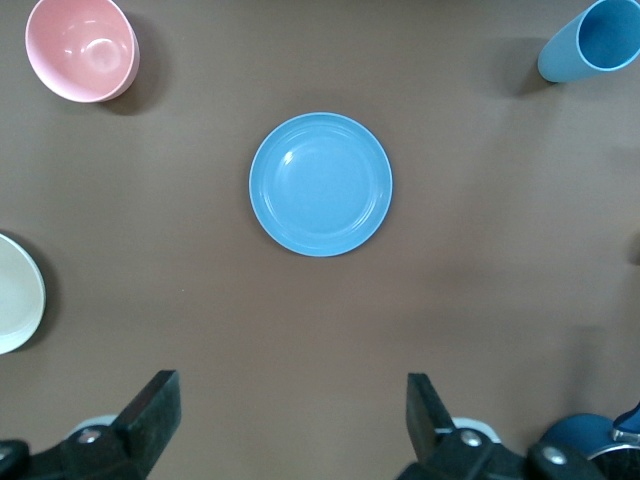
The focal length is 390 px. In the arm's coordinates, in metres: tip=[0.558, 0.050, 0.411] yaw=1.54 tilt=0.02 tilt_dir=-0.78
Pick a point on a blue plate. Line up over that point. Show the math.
Blue plate: at (321, 184)
Where the gripper would land: (317, 245)
Offset right in the picture ≈ 0.007 m
Offset up in the picture ≈ 0.088 m
Picture right, in the arm's axes = (cos(yaw), sin(yaw)) = (cos(1.54), sin(1.54)) = (0.031, 1.000)
Picture up, in the arm's axes = (-sin(yaw), cos(yaw)) = (-1.000, 0.031)
Move = offset right × picture right + offset up × picture up = 0.007 × (0.031, 1.000) + 0.088 × (-1.000, 0.031) = (-0.088, 0.010) m
Target = tip + move = (0.558, 0.050) + (-0.088, 0.010) = (0.470, 0.060) m
Distance to move = √((-0.088)² + 0.010²) = 0.089 m
Lined up before moving (within 0.02 m)? 0.089 ≥ 0.02, so no
